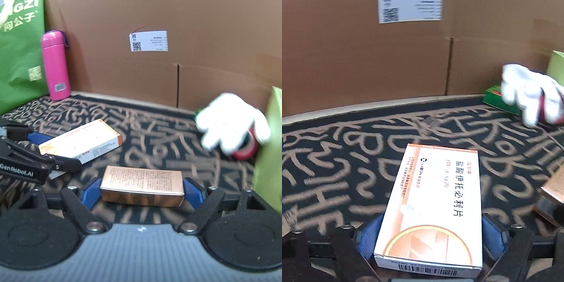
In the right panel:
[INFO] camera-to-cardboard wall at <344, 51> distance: 259 millimeters
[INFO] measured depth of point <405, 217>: 127 millimeters
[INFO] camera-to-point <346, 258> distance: 69 millimeters
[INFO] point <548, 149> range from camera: 242 millimeters
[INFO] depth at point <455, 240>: 116 millimeters
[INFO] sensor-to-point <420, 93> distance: 327 millimeters
